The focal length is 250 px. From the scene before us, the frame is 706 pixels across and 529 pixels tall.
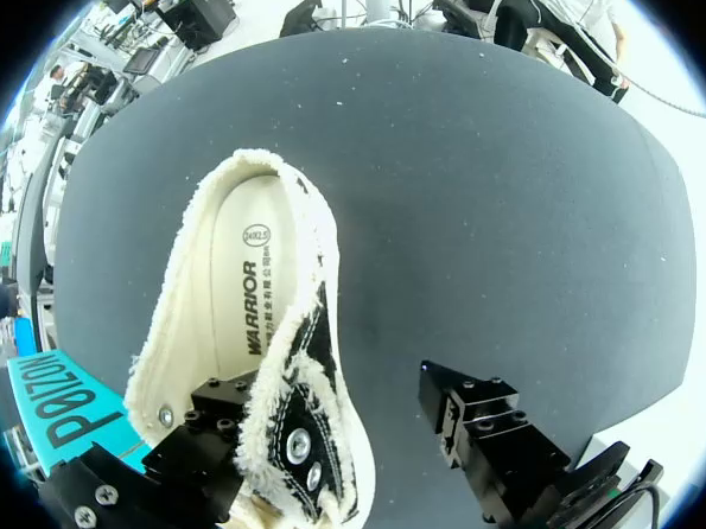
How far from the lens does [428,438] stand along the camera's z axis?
0.437 ft

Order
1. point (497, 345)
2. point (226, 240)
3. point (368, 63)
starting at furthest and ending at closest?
point (368, 63) > point (497, 345) > point (226, 240)

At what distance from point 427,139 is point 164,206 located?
21.0 cm

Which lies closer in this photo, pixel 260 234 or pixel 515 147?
pixel 260 234

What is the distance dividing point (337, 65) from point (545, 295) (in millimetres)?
231

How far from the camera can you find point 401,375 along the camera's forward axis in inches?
5.40

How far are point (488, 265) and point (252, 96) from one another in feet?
0.714

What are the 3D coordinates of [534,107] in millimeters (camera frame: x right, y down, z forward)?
(152, -136, 139)

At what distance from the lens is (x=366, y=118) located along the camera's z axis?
15.0 centimetres

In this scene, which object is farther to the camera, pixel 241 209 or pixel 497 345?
pixel 497 345

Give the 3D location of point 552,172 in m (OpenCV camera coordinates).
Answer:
(0.149, -0.072, 0.135)

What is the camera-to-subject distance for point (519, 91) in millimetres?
141

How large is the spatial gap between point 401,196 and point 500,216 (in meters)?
0.065

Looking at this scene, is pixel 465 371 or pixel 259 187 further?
pixel 465 371

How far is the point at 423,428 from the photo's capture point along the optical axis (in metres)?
0.134

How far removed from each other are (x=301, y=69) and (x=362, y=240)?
0.516ft

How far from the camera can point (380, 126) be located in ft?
0.487

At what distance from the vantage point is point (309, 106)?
0.155 m

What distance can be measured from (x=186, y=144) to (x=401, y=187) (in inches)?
7.30

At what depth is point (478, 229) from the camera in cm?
13.8

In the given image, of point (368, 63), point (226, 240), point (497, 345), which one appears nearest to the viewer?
point (226, 240)

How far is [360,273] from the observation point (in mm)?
143

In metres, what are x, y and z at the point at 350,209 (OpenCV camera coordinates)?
(-0.001, -0.033, 0.146)
